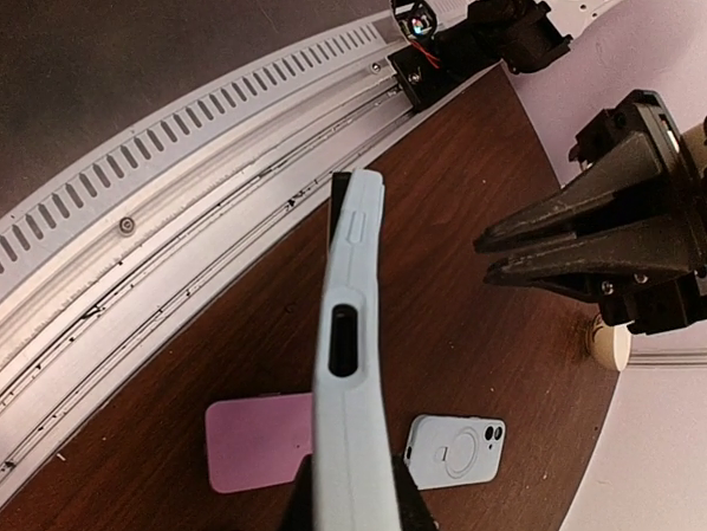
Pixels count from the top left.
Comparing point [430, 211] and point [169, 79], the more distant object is point [430, 211].
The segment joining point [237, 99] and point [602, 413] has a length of 83 centimetres.
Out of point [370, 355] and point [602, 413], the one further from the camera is point [602, 413].
